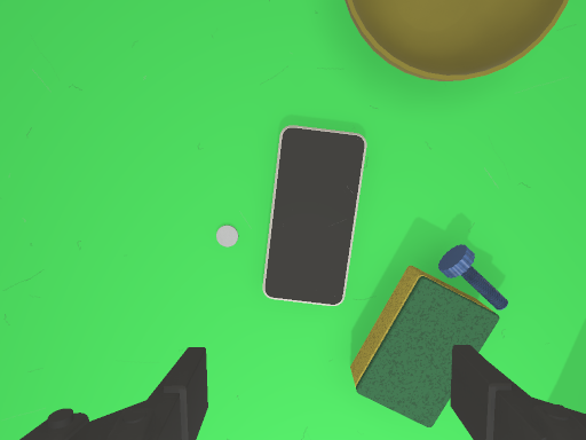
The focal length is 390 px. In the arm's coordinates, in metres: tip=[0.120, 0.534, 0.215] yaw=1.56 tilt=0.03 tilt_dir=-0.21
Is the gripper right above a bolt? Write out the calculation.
Bolt: at (461, 265)
Spot straight below the gripper: (307, 240)
Gap right in the picture ≈ 0.120 m
Gap up in the picture ≈ -0.018 m
Picture right, in the arm's axes = (cos(yaw), sin(yaw)) = (cos(1.56), sin(1.56)) = (0.011, 1.000)
Picture up, in the arm's axes = (-sin(yaw), cos(yaw)) = (-1.000, 0.011)
Move = gap right × picture right + gap up × picture up = 0.120 × (0.011, 1.000) + (-0.018) × (-1.000, 0.011) = (0.019, 0.120) m
Target = tip + move = (0.120, 0.534) + (0.019, 0.120) = (0.139, 0.654) m
Distance to move = √(0.019² + 0.120²) = 0.121 m
Lined up (within 0.02 m)? 0.121 ≥ 0.02, so no
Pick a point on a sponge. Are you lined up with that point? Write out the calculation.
Sponge: at (419, 345)
Spot straight below the gripper: (307, 240)
Gap right in the picture ≈ 0.086 m
Gap up in the picture ≈ -0.078 m
Picture right, in the arm's axes = (cos(yaw), sin(yaw)) = (cos(1.56), sin(1.56)) = (0.011, 1.000)
Picture up, in the arm's axes = (-sin(yaw), cos(yaw)) = (-1.000, 0.011)
Move = gap right × picture right + gap up × picture up = 0.086 × (0.011, 1.000) + (-0.078) × (-1.000, 0.011) = (0.079, 0.085) m
Target = tip + move = (0.120, 0.534) + (0.079, 0.085) = (0.199, 0.619) m
Distance to move = √(0.079² + 0.085²) = 0.116 m
Lined up (within 0.02 m)? 0.116 ≥ 0.02, so no
